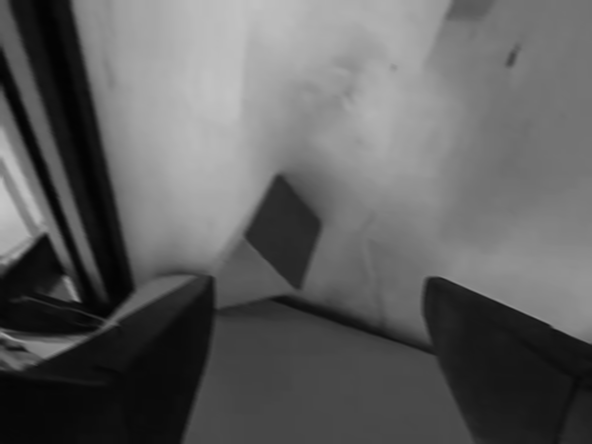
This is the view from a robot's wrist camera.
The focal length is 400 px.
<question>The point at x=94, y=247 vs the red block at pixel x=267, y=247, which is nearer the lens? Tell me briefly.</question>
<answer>The red block at pixel x=267, y=247 is closest.</answer>
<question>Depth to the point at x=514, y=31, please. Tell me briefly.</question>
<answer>The depth is 8.3 centimeters.</answer>
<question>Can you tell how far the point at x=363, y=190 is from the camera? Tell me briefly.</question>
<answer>I'd say 12.4 centimeters.</answer>
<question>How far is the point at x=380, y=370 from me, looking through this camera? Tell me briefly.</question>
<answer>The depth is 15.6 centimeters.</answer>
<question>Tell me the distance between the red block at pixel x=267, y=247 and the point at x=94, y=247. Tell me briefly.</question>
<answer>Straight line: 9.2 centimeters.</answer>
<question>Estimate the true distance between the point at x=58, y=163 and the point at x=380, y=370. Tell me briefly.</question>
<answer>Somewhere around 14.0 centimeters.</answer>
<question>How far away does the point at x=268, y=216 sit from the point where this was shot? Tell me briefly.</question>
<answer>About 12.2 centimeters from the camera.</answer>
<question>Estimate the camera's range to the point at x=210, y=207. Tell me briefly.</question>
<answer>It's 14.9 centimeters away.</answer>
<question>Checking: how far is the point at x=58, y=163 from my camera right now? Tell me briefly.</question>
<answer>The depth is 13.2 centimeters.</answer>
